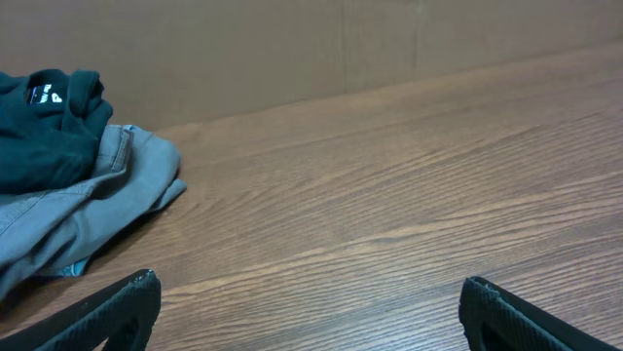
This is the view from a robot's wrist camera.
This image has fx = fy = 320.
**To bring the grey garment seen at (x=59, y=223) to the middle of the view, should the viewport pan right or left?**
left

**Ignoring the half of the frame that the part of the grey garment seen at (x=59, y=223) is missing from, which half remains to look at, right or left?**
left

